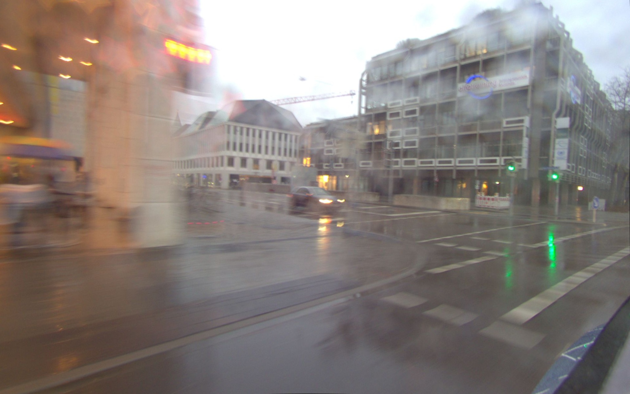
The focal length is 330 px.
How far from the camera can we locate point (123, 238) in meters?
7.97

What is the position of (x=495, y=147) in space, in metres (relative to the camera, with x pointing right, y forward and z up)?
(21.05, 37.10, 4.95)

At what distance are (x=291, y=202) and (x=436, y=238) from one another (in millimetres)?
11780

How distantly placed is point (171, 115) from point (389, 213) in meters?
13.4

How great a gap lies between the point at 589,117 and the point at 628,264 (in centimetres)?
4992

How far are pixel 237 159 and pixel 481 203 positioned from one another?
164 ft

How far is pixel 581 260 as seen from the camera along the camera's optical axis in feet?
24.3

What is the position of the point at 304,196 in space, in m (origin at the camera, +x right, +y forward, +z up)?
(-0.37, 19.71, -0.19)

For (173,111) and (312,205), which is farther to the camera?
(312,205)

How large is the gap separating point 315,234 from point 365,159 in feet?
134

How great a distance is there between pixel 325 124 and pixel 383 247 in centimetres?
440

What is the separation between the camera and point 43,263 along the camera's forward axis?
566 cm

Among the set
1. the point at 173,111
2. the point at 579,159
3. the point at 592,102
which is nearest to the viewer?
the point at 173,111

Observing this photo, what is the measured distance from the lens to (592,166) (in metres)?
48.5

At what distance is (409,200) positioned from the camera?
23.2 metres

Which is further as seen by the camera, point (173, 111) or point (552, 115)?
point (552, 115)

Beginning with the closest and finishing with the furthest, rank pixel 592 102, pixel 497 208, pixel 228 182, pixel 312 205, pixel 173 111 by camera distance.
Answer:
pixel 173 111
pixel 312 205
pixel 497 208
pixel 592 102
pixel 228 182

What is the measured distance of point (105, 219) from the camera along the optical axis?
11.5 m

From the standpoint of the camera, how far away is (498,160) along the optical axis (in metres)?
36.8

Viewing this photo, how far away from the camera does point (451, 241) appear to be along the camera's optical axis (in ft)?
31.8

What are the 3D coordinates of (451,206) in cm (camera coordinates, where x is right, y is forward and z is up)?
(936, 2171, -81)

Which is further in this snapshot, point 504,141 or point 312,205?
point 504,141

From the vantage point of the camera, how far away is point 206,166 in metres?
74.5
